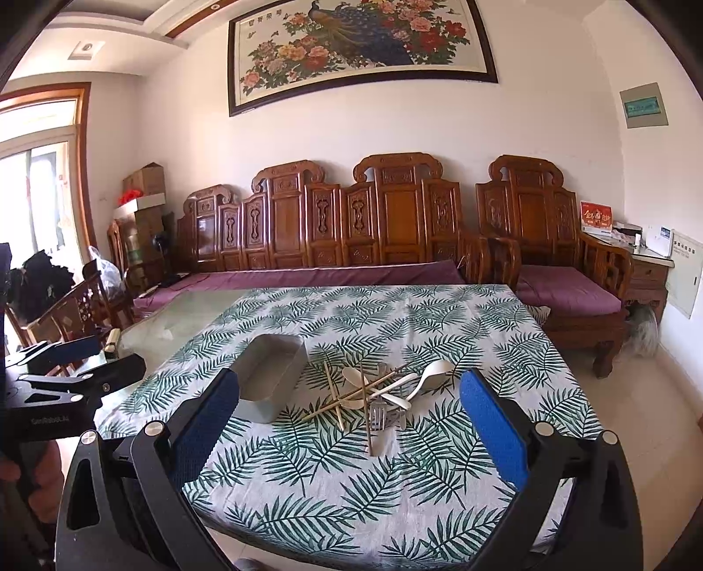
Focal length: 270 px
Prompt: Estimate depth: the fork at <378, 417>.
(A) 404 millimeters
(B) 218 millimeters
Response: (A)

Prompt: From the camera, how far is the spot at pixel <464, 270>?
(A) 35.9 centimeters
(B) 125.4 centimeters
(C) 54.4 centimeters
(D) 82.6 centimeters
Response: (B)

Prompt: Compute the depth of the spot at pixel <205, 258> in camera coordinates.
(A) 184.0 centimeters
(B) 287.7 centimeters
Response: (A)

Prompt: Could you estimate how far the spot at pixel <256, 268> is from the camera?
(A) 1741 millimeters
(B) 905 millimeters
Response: (A)

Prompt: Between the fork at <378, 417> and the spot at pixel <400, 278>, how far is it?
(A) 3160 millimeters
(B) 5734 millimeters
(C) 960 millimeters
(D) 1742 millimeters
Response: (C)

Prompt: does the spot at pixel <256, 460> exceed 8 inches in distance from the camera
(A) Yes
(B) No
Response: (A)

